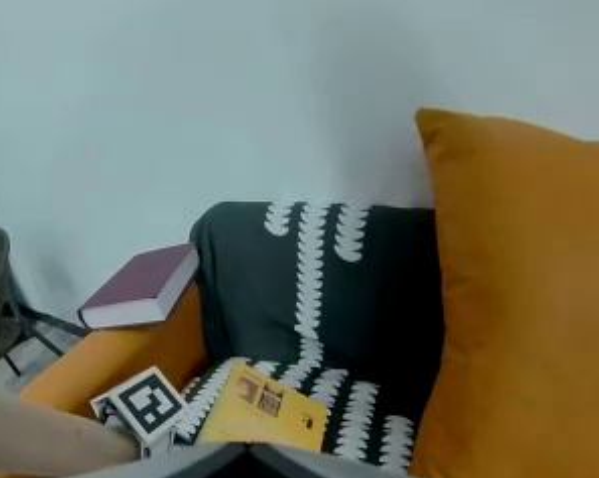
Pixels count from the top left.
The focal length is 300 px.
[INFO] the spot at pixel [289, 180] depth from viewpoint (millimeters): 560
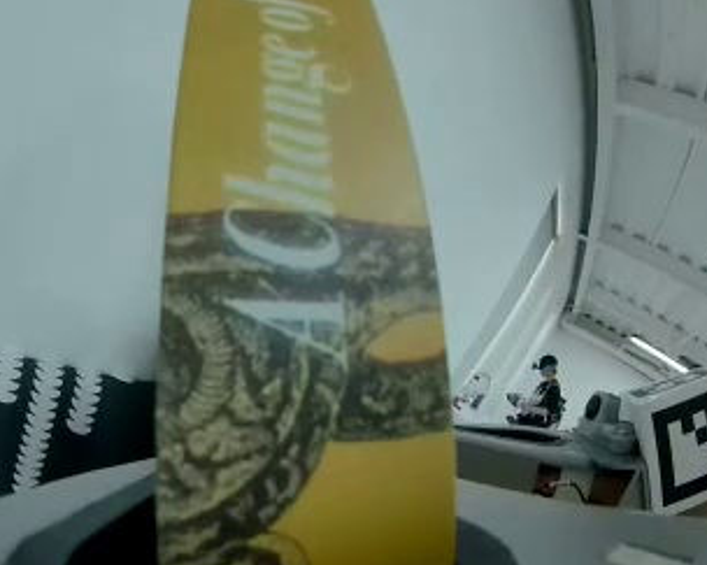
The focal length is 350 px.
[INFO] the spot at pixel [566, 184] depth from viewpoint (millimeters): 2607
